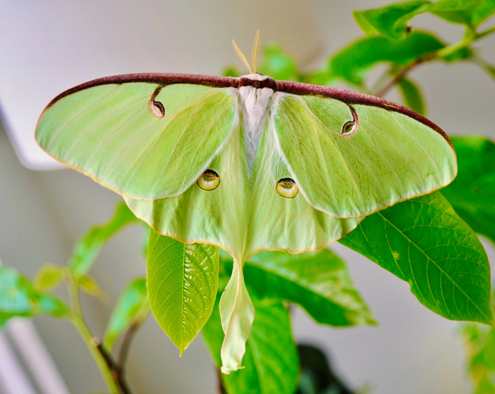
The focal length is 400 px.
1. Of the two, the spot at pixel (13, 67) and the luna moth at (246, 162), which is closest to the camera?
The closer one is the luna moth at (246, 162).
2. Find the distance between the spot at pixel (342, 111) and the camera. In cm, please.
Approximately 8.3 centimetres.
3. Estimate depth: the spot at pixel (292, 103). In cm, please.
The spot at pixel (292, 103) sits about 8.6 centimetres away.
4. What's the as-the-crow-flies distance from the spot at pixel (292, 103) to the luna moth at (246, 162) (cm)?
I'd say 1.6 centimetres.
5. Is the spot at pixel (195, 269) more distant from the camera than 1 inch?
Yes
